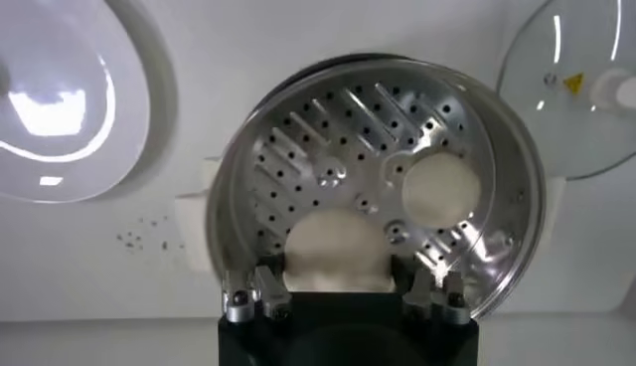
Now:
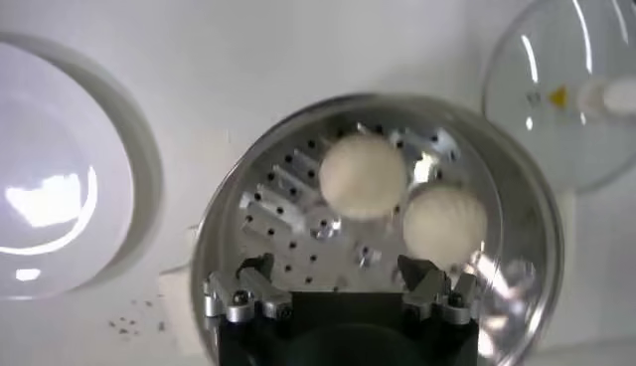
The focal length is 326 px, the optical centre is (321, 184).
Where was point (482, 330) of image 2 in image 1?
hidden
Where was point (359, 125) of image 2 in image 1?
[377, 85]
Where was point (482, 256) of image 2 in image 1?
[469, 224]
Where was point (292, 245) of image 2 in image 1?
[298, 188]
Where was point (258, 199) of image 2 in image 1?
[272, 141]
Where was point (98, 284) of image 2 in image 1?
[109, 200]
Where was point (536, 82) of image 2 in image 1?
[556, 62]
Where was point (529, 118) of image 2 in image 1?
[541, 101]
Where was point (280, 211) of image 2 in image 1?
[291, 156]
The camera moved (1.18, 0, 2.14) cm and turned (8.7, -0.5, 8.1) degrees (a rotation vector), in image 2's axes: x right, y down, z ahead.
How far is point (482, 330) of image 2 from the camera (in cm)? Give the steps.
Match in image 1: hidden, so can't triangulate
Depth by eye: about 32.0 cm
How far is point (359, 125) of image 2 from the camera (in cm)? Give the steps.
Match in image 1: (377, 85)
Lens distortion: small
Corrected for the turn = (377, 85) rotated by (-8.7, 0.5, -8.1) degrees = (367, 130)
Disparity in x = 367 - 359 = 8 px, too small to triangulate
Depth by eye: about 29.5 cm
